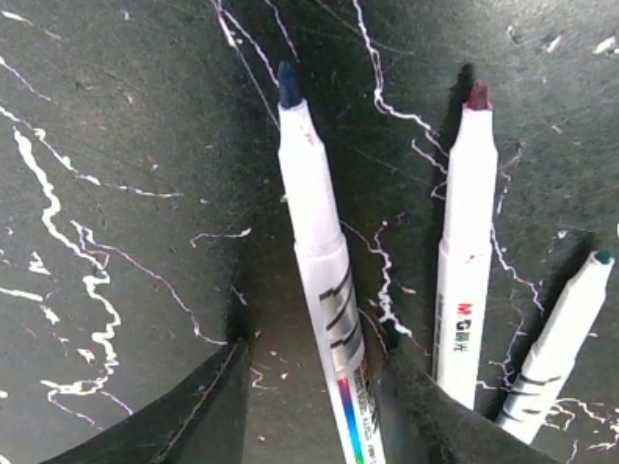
<question>Should the robot shift its gripper right or left to make more space between the gripper and the white-barrelled pen at x=464, y=248?</question>
<answer>left</answer>
<question>For the white-barrelled pen at x=464, y=248 to end up at the blue-tipped pen at x=290, y=96, does it shift right or left?</question>
<answer>left</answer>
<question>Does the blue-tipped pen at x=290, y=96 need to move down or up in the image so that it reaches the white-barrelled pen at x=464, y=248?</question>
<answer>down</answer>
